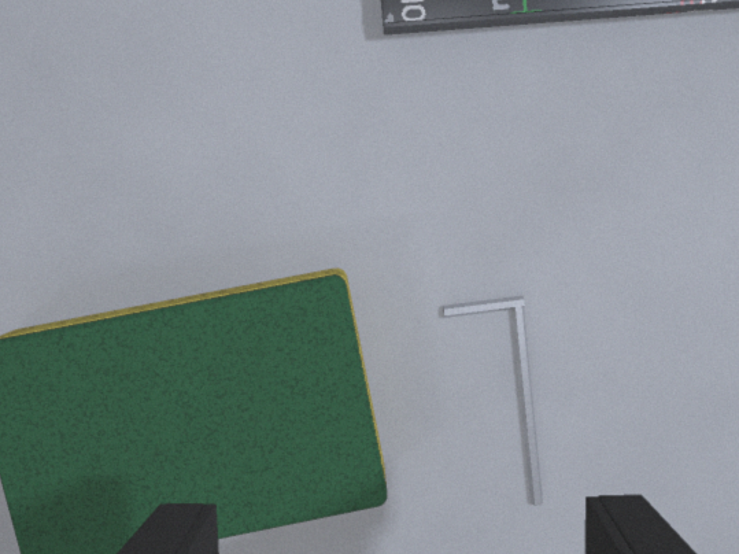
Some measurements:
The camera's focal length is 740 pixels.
Quick one: depth of the sponge at 181,417? Answer in mm. Reply in plain English.
The camera is 201 mm from the sponge at 181,417.
At what distance from the camera does the hex key at 523,376 appear? Answer in mm. Reply in plain English.
224 mm or so.
For this image, determine the depth of the spot at pixel 680,26. Answer in mm. Reply in plain English.
Looks like 216 mm.
In this picture, how far from the camera is the spot at pixel 414,202? Answer in mm. Reply in plain English.
About 221 mm from the camera.
